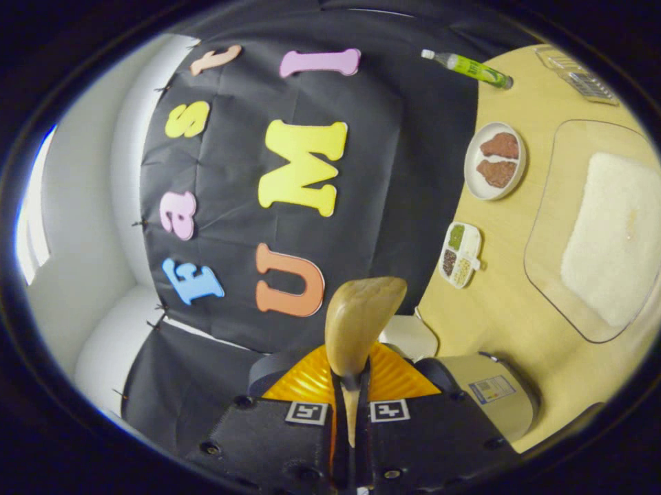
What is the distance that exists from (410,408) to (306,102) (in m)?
0.911

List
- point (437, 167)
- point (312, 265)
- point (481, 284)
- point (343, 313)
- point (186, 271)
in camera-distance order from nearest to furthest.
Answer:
point (343, 313) < point (481, 284) < point (437, 167) < point (312, 265) < point (186, 271)

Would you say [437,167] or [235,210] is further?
[235,210]

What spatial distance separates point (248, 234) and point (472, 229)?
810mm

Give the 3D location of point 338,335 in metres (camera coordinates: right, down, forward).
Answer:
(0.003, 0.046, 0.097)

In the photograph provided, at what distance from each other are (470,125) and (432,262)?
0.623 metres

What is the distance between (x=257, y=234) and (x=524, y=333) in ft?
3.032

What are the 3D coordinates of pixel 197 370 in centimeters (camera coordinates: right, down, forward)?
(-71.0, 71.7, 83.2)

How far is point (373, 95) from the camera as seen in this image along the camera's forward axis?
1.912ft

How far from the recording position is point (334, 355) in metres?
0.100

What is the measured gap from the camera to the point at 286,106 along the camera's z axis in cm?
67.2

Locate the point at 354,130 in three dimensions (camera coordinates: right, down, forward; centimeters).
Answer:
(7.7, -45.4, 66.2)

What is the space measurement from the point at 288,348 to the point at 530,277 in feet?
3.498

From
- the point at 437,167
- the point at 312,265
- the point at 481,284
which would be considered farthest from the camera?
the point at 312,265

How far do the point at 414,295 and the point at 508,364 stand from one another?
1.866 feet

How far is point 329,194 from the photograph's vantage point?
761 millimetres

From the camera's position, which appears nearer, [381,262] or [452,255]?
[452,255]

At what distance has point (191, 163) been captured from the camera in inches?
31.97

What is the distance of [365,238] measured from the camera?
78.2 centimetres

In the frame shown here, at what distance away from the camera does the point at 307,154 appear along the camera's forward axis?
725 millimetres

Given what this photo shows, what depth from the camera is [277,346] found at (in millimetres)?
1020

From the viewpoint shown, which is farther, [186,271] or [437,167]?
[186,271]

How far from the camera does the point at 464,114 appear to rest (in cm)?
56.0
